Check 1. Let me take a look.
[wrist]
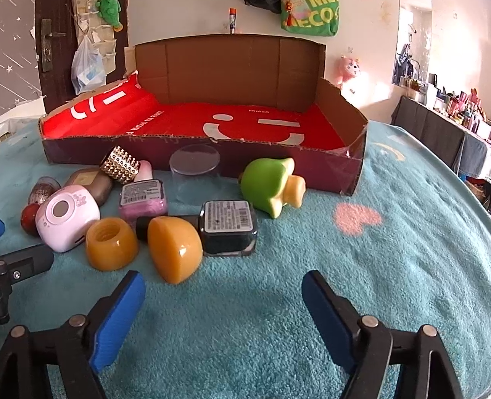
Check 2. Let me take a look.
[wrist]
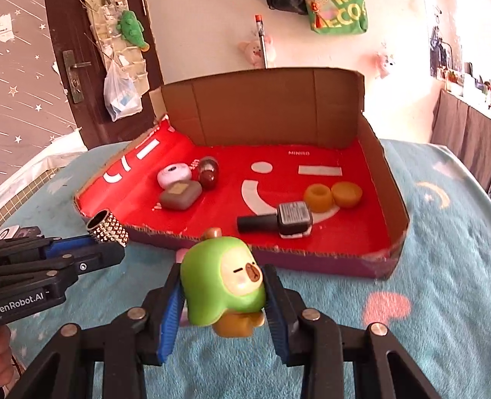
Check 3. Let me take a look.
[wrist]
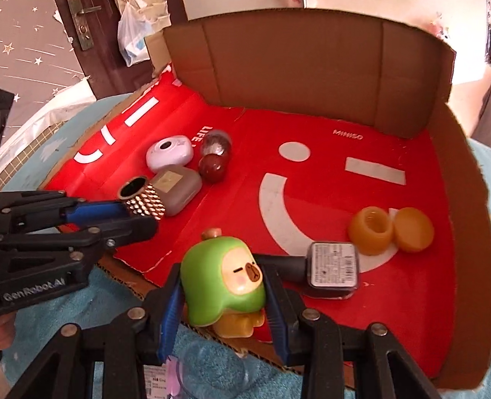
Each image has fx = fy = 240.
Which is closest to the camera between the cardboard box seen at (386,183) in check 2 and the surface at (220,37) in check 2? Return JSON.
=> {"answer": "cardboard box seen at (386,183) in check 2"}
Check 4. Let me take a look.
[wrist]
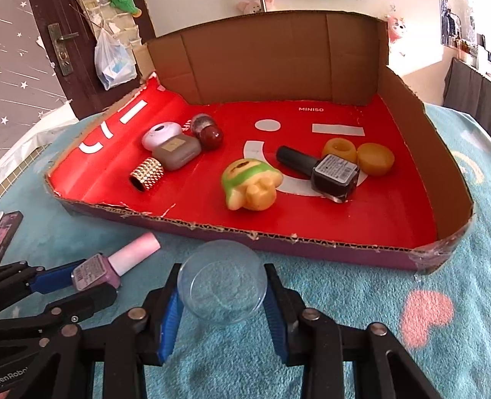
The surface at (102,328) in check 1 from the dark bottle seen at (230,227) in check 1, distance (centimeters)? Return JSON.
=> {"answer_cm": 9.0}
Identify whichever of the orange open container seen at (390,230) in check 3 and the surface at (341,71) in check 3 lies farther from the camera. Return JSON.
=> {"answer": "surface at (341,71) in check 3"}
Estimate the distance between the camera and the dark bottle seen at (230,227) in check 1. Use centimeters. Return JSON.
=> {"answer_cm": 13.5}
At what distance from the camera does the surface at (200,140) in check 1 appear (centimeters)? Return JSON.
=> {"answer_cm": 17.9}
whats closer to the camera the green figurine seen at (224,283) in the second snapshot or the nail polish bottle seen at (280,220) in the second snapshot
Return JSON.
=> {"answer": "green figurine"}
